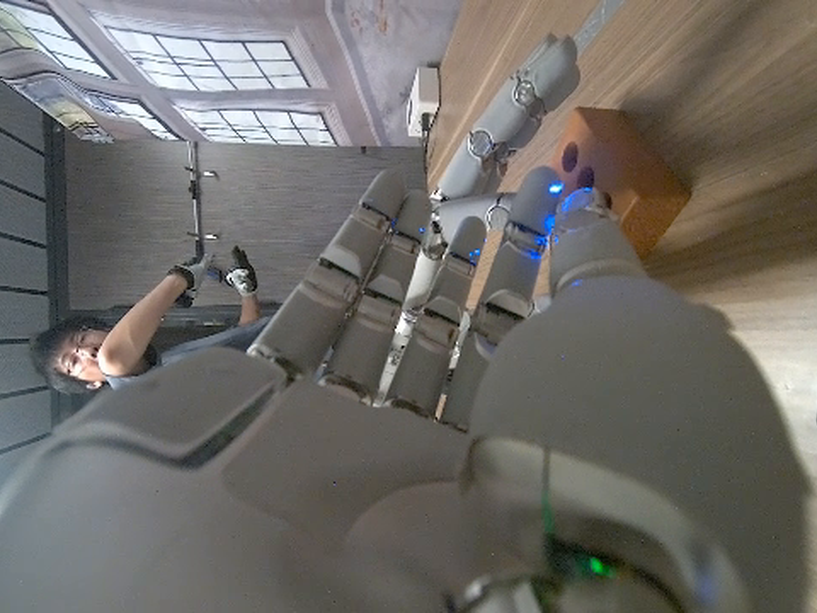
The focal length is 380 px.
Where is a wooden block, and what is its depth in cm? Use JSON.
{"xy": [606, 160], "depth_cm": 25.6}
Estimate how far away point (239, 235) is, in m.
2.061
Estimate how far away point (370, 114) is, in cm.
95.1
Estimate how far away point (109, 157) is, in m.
1.949
